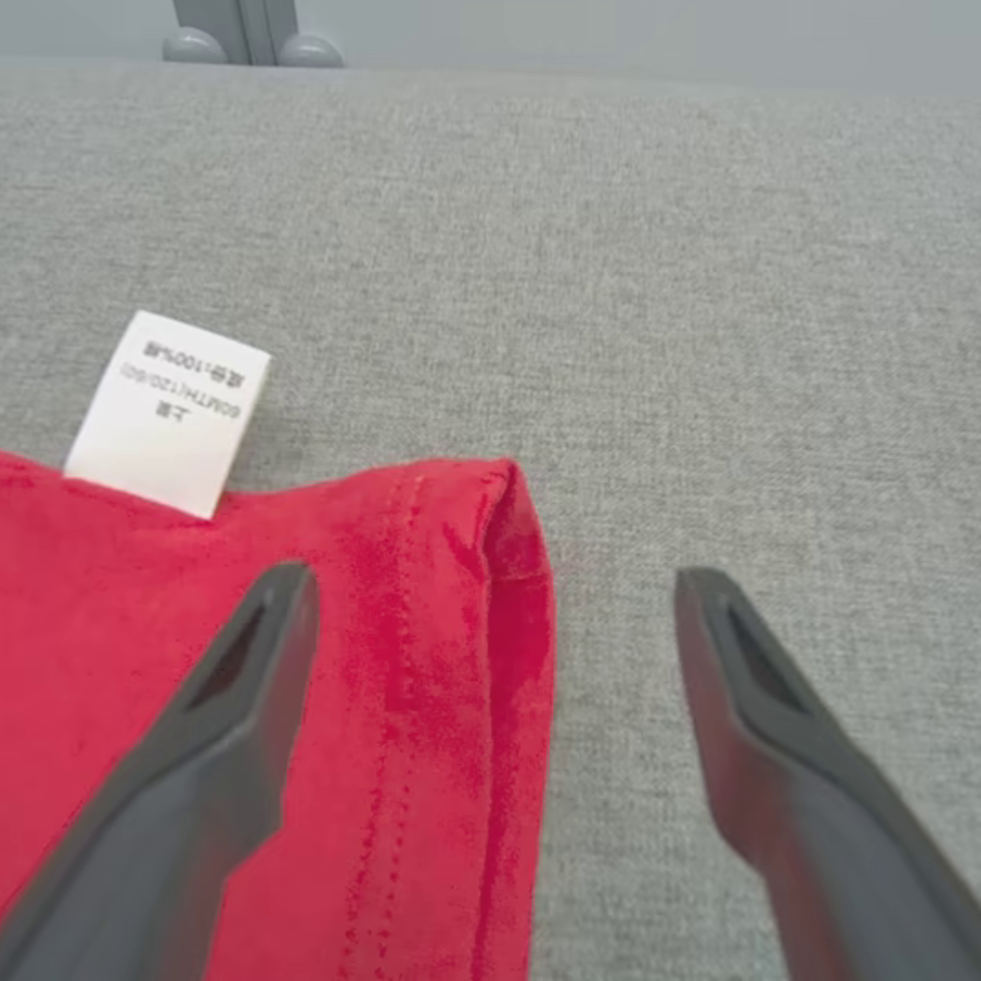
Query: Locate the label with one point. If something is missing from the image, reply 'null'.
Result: 167,411
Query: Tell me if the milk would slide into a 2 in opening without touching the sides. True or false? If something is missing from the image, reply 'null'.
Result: null
